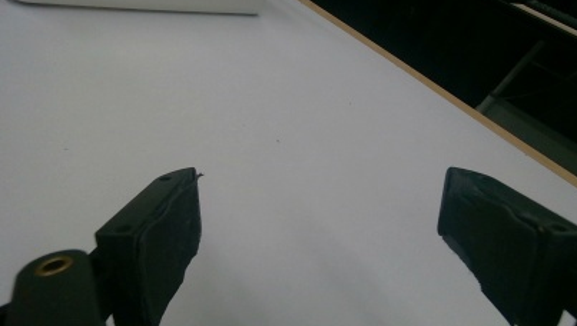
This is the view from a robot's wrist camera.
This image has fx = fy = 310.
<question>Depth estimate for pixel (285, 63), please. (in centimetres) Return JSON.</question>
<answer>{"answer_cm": 33.6}</answer>
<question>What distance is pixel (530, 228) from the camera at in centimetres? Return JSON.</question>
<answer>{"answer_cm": 6.3}</answer>
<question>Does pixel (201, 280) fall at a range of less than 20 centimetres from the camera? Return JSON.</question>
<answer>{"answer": true}</answer>
